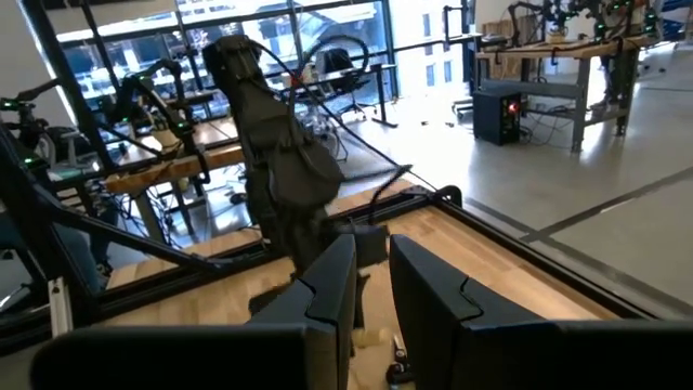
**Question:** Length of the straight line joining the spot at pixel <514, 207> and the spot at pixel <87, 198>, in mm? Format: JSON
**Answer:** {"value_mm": 2422}

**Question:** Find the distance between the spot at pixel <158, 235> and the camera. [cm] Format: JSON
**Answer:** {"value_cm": 165.6}

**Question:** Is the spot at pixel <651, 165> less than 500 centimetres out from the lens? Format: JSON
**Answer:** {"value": true}

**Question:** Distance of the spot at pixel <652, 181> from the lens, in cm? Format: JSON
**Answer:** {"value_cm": 239.0}

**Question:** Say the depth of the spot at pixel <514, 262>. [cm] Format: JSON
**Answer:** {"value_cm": 59.6}

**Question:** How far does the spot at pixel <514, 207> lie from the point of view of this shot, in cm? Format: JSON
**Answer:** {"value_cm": 237.0}

